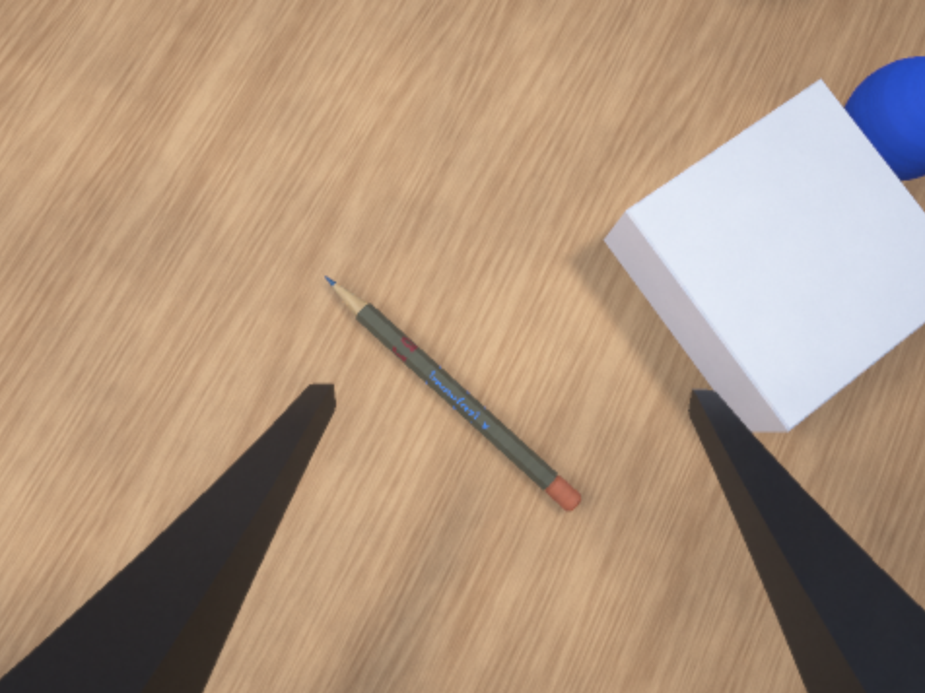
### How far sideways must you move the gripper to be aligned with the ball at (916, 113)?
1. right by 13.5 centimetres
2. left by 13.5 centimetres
1. right by 13.5 centimetres

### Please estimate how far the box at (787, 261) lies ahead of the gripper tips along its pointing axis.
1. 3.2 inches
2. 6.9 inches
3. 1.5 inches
1. 3.2 inches

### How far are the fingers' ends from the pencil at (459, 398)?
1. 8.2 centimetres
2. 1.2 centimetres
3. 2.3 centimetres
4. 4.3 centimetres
1. 8.2 centimetres

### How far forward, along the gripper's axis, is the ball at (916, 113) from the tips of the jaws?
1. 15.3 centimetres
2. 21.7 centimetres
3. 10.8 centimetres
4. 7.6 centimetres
3. 10.8 centimetres

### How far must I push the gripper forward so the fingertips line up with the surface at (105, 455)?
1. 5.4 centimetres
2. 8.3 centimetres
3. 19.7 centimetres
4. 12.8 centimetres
1. 5.4 centimetres

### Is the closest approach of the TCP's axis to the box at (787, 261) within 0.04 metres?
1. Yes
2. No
2. No

